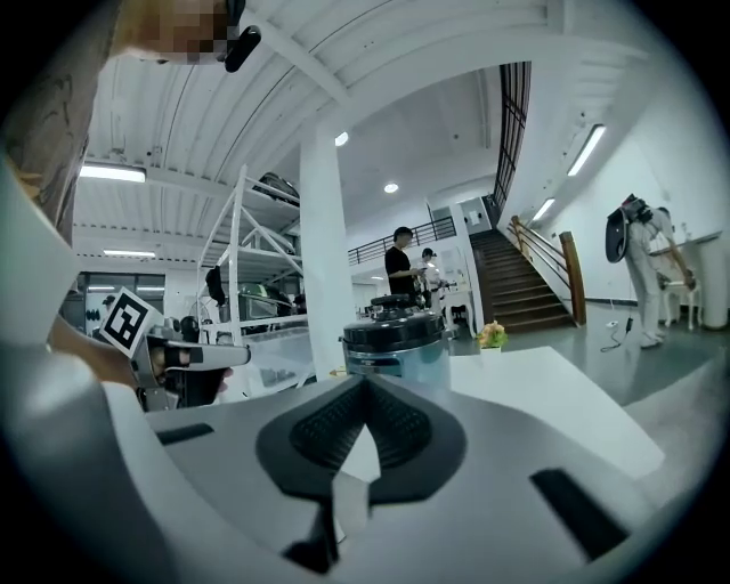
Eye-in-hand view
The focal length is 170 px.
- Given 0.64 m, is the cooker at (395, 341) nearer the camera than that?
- yes
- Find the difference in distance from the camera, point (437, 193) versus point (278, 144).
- around 5.17 m
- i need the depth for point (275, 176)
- around 1.07 m
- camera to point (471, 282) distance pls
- around 2.28 m
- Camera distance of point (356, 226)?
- around 8.04 m
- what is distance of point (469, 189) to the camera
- around 5.87 m
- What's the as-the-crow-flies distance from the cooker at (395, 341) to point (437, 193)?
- around 8.27 m
